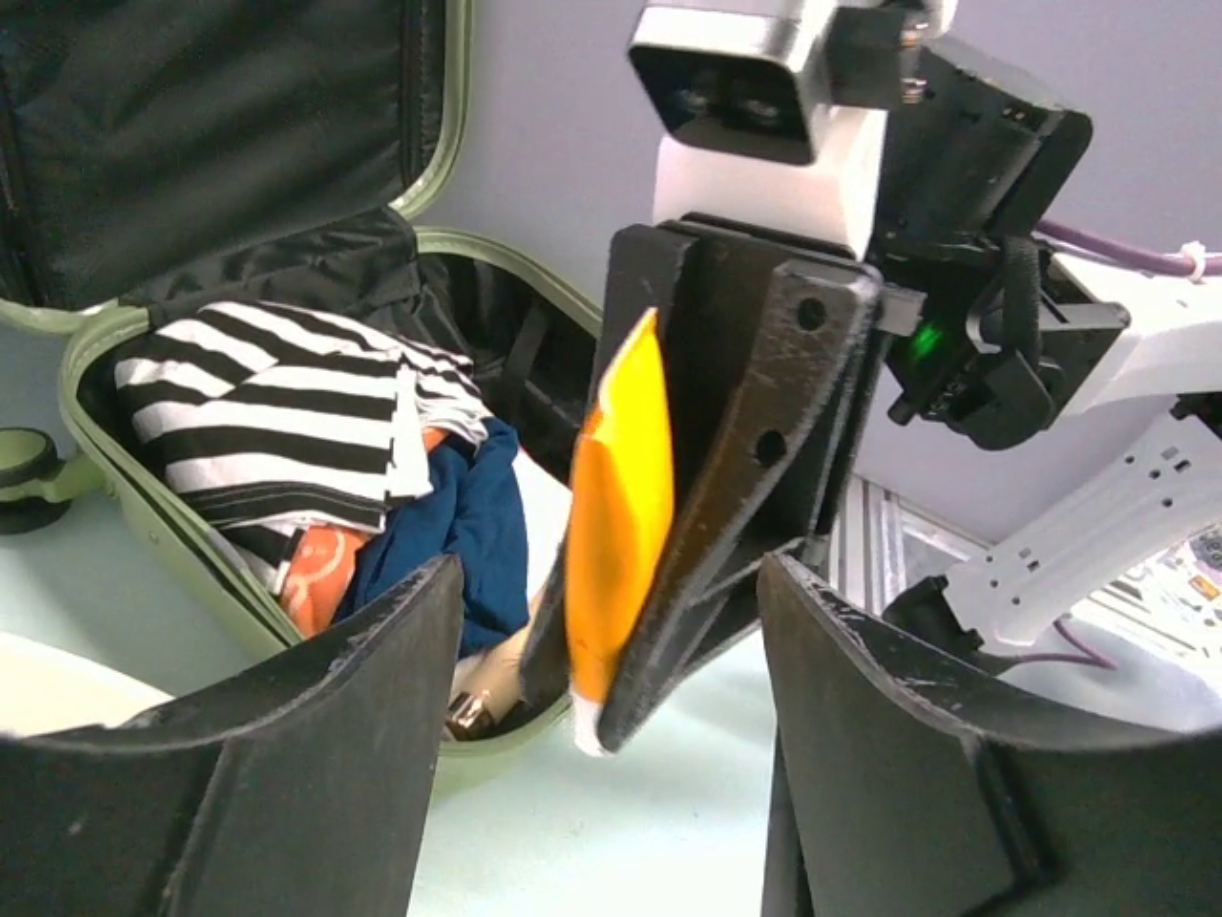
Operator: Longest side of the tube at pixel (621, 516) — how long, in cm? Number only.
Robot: 10
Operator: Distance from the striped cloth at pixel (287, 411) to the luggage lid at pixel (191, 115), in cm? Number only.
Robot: 22
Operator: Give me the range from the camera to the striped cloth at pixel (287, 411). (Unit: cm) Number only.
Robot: 46
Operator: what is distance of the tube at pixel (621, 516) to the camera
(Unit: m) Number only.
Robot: 0.16
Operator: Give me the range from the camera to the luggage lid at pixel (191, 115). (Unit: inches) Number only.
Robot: 19
